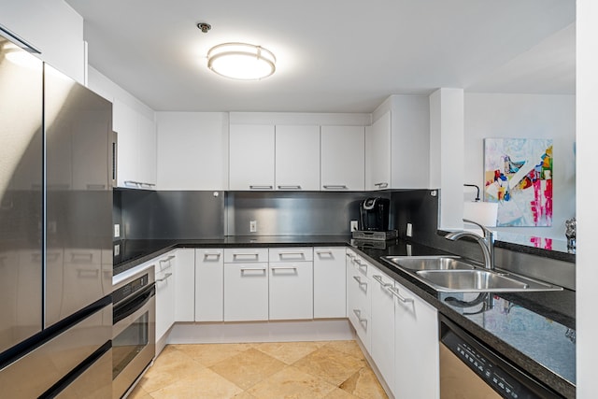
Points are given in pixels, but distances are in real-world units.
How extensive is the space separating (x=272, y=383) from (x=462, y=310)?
1.63 meters

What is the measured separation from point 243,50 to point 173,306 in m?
2.17

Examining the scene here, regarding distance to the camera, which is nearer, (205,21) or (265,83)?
(205,21)

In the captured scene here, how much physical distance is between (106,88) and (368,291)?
2378 millimetres

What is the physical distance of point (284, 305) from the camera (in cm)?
292

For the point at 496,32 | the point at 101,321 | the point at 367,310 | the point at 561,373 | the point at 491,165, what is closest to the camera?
the point at 561,373

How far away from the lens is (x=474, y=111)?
3088mm

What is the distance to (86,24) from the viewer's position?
1.61m

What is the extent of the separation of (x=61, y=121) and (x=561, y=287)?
7.05ft

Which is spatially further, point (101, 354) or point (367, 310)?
point (367, 310)

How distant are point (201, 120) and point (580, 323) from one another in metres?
3.18

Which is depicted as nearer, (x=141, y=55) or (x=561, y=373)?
(x=561, y=373)

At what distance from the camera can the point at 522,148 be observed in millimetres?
3096

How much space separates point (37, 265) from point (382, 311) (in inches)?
69.2

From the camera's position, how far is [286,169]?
10.7 feet

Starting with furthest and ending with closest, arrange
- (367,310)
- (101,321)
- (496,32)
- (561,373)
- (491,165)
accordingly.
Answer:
1. (491,165)
2. (367,310)
3. (496,32)
4. (101,321)
5. (561,373)

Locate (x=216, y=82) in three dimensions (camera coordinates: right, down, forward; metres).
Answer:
(-0.62, -0.88, 2.41)

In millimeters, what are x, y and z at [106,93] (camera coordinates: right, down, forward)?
(-1374, -755, 2305)

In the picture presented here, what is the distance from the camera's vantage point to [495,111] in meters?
3.11

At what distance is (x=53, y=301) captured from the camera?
1103mm

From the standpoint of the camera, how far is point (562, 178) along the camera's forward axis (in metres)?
3.12

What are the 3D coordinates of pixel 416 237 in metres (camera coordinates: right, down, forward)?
(1.07, 0.35, 2.95)

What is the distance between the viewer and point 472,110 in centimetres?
309
